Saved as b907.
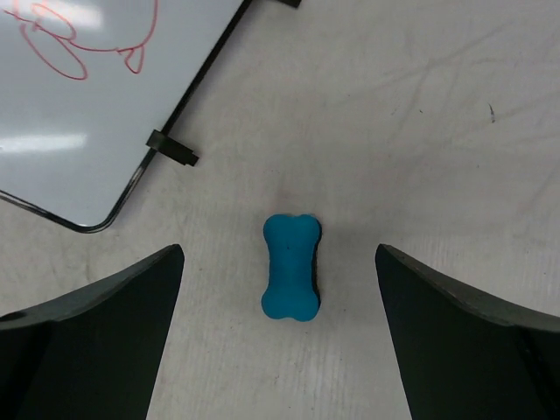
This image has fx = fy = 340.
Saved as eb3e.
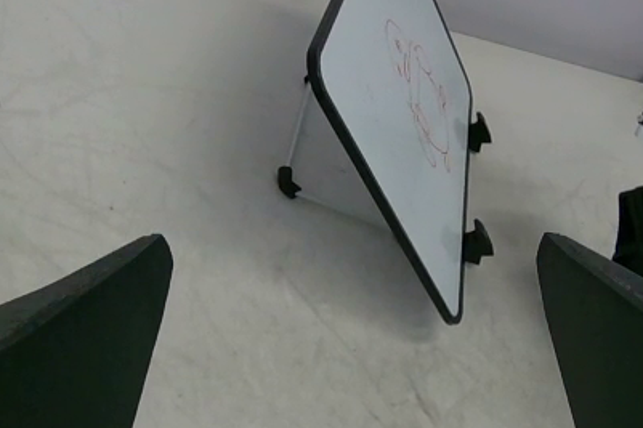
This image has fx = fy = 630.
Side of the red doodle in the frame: right.
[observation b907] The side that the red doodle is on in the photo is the left.
